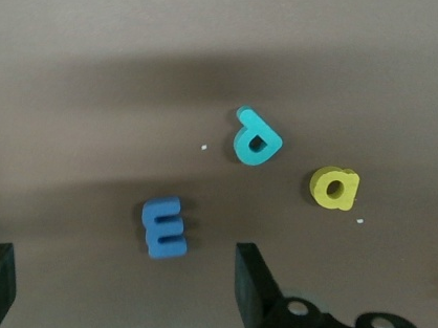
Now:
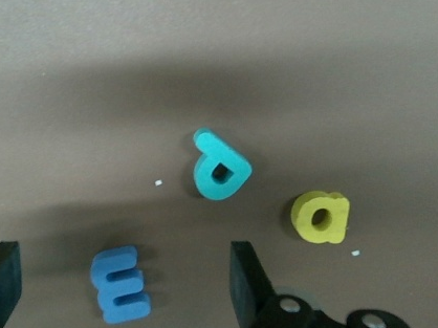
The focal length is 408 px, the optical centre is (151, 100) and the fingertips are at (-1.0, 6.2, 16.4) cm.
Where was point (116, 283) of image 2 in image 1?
[161, 225]
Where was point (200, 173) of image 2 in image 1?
[240, 142]
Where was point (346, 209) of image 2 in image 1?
[356, 182]
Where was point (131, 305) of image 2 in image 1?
[171, 244]
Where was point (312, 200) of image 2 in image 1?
[329, 173]
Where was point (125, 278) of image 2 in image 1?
[169, 222]
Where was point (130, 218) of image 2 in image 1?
[177, 175]
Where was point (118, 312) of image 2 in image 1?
[161, 249]
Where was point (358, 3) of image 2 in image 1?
[386, 14]
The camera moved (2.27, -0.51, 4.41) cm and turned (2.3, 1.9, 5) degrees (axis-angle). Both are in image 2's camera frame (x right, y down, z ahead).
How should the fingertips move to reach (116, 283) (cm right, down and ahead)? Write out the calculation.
Match in image 1: (161, 225)
Lens distortion: small
Without the rotation = (161, 225) rotated by (-2.3, -1.9, -5) degrees = (159, 242)
Shift in x = 159 - 116 = 43 px
Pixels from centre = 159 - 151 = 8 px
Depth = (focal length * move right - pixels from centre * move ahead) / shift = (408 * 2.27 - 8 * 4.41) / 43 = (926.16 - 35.28) / 43 = 890.88 / 43 = 20.7 cm
Right of the camera = (x - centre x) * depth / focal length = (116 - 151) * 20.7 / 408 = -1.8 cm
Down from the camera = (y - centre y) * depth / focal length = (283 - 100) * 20.7 / 408 = 9.3 cm
Offset = (right, down, depth) - fingertips = (-1.8, 9.3, 20.7) - (-1.0, 6.2, 16.4) = (-0.8, 3.1, 4.3) cm
Would the fingertips close on that exact spot? no
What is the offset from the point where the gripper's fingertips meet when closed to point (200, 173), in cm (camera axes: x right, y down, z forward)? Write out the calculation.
Match in image 1: (240, 142)
Lens distortion: small
Without the rotation = (240, 142) rotated by (-2.3, -1.9, -5) degrees = (230, 151)
Shift in x = 230 - 200 = 30 px
Pixels from centre = 230 - 151 = 79 px
Depth = (focal length * move right - pixels from centre * move ahead) / shift = (408 * 2.27 - 79 * 4.41) / 30 = (926.16 - 348.39) / 30 = 577.77 / 30 = 19.3 cm
Right of the camera = (x - centre x) * depth / focal length = (200 - 151) * 19.3 / 408 = 2.3 cm
Down from the camera = (y - centre y) * depth / focal length = (173 - 100) * 19.3 / 408 = 3.5 cm
Offset = (right, down, depth) - fingertips = (2.3, 3.5, 19.3) - (-1.0, 6.2, 16.4) = (3.3, -2.7, 2.9) cm
Would the fingertips close on that exact spot? no
